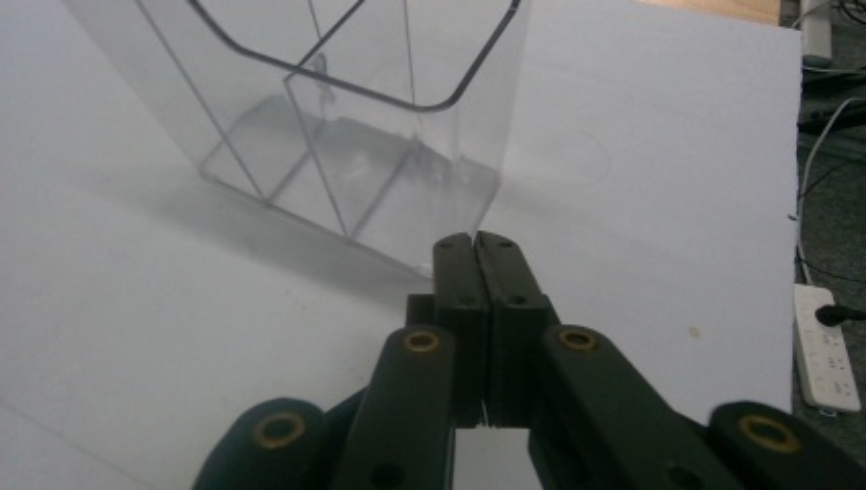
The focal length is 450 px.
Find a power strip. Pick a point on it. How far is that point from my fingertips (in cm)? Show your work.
Where the fingertips would meet: pixel (467, 270), depth: about 11.2 cm
Power strip: pixel (828, 382), depth: about 72.3 cm
Forward = object depth - fingertip depth = 72.3 - 11.2 = 61.1 cm
Right of the fingertips: about 64.0 cm
Down from the fingertips: about 22.0 cm
Distance = sqrt(forward^2 + right^2 + down^2) = sqrt(61.1^2 + 64.0^2 + 22.0^2) = 91.2 cm
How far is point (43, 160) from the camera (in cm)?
20.9
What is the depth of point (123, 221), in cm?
19.0
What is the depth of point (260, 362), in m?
0.158
